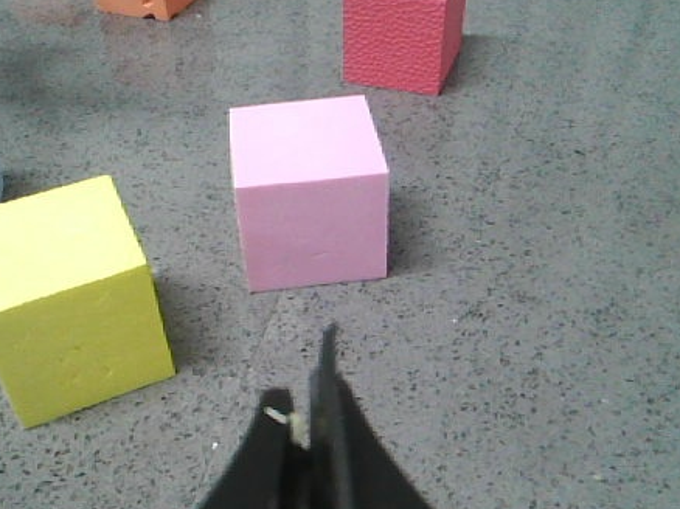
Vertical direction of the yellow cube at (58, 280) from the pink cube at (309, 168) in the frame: down
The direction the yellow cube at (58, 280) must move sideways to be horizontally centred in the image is right.
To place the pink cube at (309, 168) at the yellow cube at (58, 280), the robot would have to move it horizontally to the left in the image.
